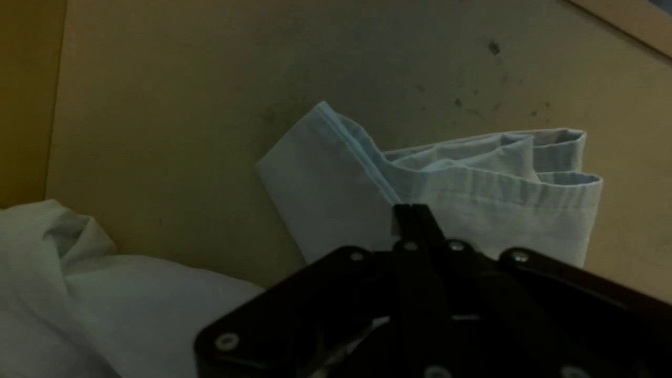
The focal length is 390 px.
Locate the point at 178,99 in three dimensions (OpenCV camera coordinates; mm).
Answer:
(-79, -45, 191)

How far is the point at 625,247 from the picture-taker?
257mm

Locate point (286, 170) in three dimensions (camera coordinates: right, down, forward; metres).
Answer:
(-0.028, -0.011, 0.203)

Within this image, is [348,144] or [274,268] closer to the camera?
[348,144]

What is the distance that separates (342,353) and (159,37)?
0.159 m

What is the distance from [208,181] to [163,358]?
0.294 ft

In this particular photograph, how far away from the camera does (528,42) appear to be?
7.56 inches

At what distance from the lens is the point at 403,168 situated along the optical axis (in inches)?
7.34

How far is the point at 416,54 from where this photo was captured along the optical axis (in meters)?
0.190

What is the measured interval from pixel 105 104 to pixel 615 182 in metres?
0.288

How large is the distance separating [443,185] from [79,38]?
7.19 inches

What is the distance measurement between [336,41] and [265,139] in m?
0.062

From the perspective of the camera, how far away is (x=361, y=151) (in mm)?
186

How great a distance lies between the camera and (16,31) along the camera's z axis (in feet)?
0.561

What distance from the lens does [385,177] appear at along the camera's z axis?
187 millimetres

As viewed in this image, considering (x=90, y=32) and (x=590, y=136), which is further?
(x=590, y=136)

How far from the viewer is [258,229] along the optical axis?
227 mm

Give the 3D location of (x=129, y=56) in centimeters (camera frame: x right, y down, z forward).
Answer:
(-9.8, -6.3, 18.0)

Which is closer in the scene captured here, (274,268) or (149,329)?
(149,329)

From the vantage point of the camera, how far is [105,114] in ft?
0.627

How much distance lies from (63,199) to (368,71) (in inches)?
6.98
